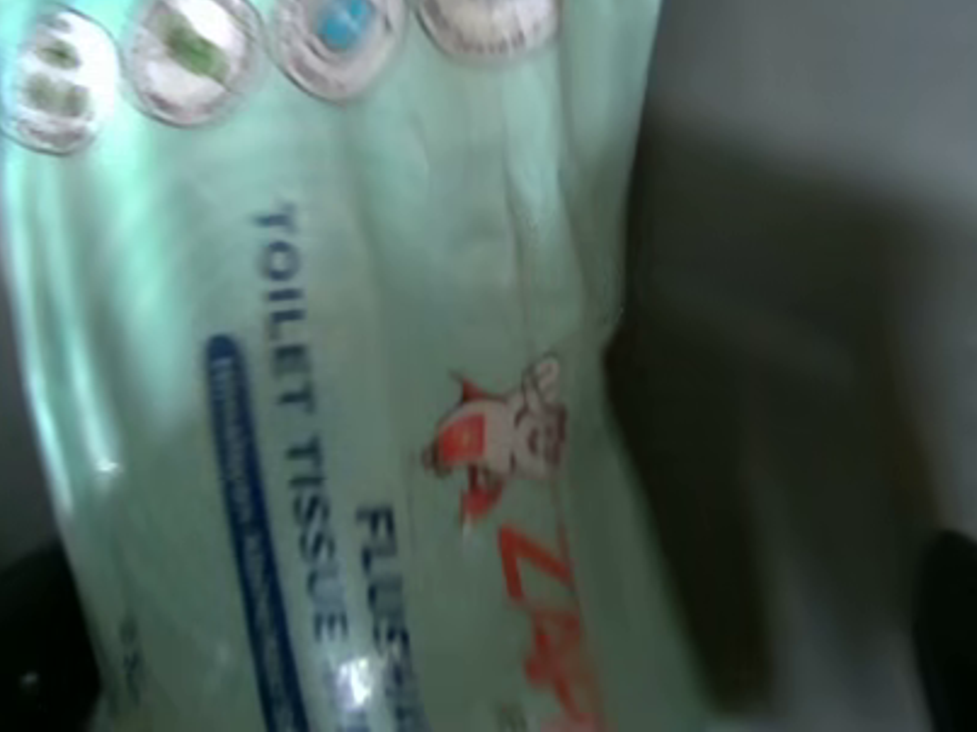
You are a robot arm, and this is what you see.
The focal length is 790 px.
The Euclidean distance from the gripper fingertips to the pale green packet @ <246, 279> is 5 centimetres.
